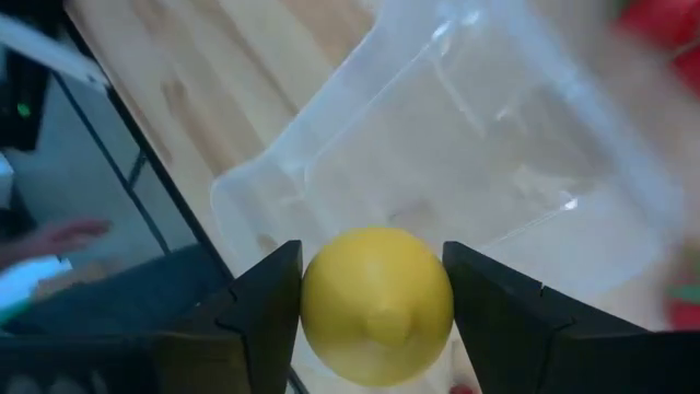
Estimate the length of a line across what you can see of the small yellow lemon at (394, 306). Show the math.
Real span ≈ 3.9 cm
Edge pixels: (301, 306), (453, 306)
Span in the image = 453 - 301 = 152 px
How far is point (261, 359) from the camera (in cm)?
6.5
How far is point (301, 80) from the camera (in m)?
0.265
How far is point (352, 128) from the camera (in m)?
0.252
